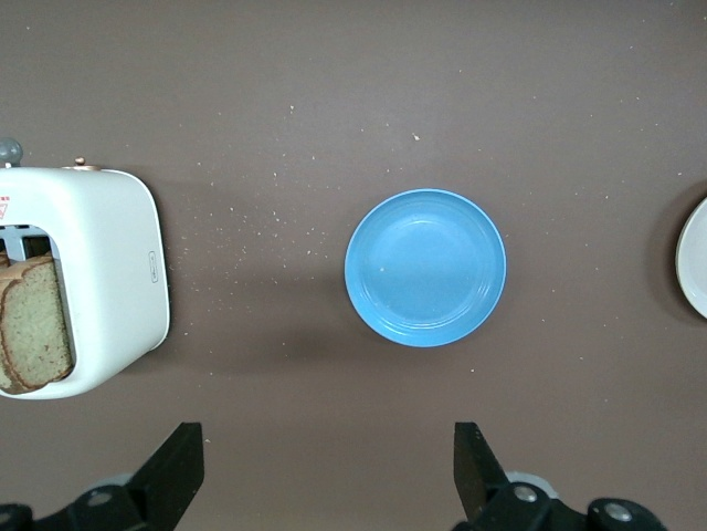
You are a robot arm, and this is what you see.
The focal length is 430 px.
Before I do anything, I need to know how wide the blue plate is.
198mm
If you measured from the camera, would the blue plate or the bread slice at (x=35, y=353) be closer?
the bread slice
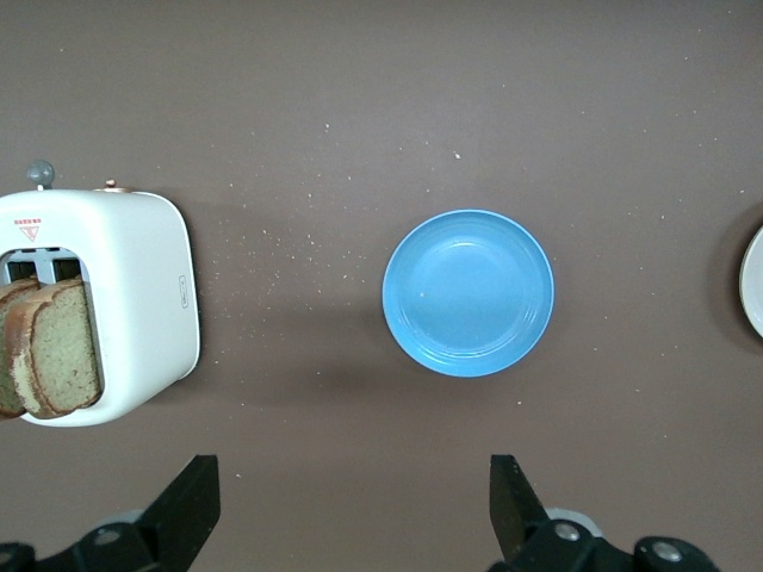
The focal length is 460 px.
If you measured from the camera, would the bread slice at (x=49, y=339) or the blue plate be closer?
the bread slice
